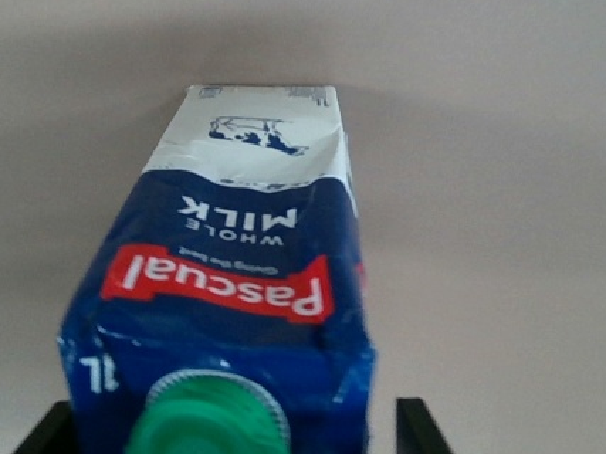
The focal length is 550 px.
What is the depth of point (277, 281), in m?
0.139
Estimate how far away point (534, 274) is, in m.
0.326
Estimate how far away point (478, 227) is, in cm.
31.4
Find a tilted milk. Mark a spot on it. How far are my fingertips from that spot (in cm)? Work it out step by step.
Where the fingertips would meet: at (239, 409), depth: about 16.4 cm
Tilted milk: at (229, 348), depth: about 11.7 cm
Forward = object depth - fingertip depth = 11.7 - 16.4 = -4.7 cm
Right of the fingertips: about 0.1 cm
Down from the fingertips: about -3.0 cm
Straight-line distance = sqrt(forward^2 + right^2 + down^2) = sqrt((-4.7)^2 + 0.1^2 + (-3.0)^2) = 5.6 cm
